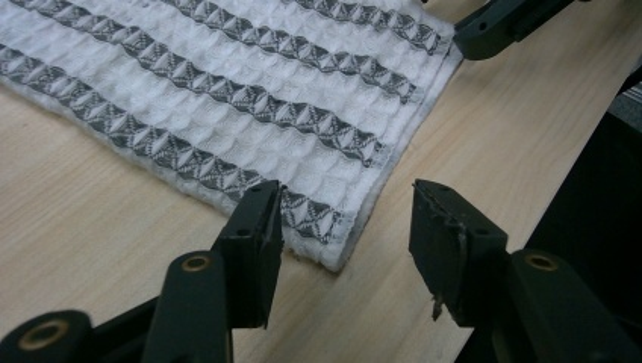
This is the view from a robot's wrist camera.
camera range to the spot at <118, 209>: 124 millimetres
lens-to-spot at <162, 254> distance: 117 millimetres
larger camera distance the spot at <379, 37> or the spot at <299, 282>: the spot at <379, 37>
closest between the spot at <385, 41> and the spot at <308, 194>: the spot at <308, 194>
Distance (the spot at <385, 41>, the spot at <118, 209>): 142 millimetres
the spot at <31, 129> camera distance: 138 millimetres
